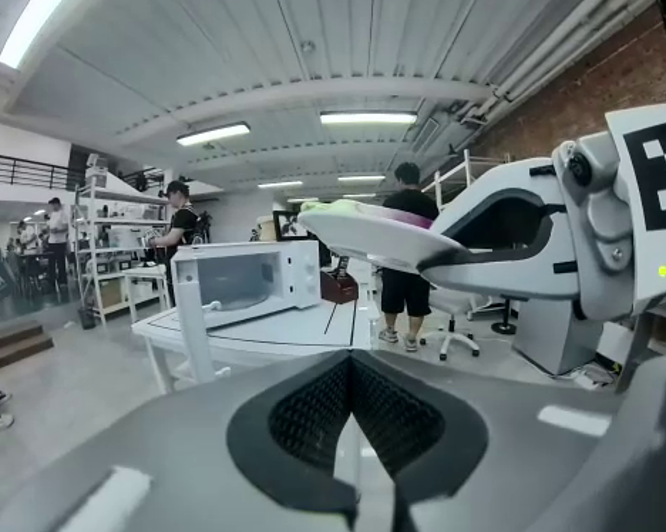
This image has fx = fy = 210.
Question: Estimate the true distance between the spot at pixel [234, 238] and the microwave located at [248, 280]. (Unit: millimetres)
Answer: 4162 mm.

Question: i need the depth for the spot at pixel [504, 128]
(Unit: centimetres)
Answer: 187.9 cm.

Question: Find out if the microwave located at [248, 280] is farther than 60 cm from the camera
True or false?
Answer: True.

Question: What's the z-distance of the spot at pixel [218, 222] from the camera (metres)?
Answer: 4.525 m.

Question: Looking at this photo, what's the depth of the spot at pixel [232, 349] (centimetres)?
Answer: 51.3 cm.

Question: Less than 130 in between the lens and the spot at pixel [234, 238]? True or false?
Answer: False.

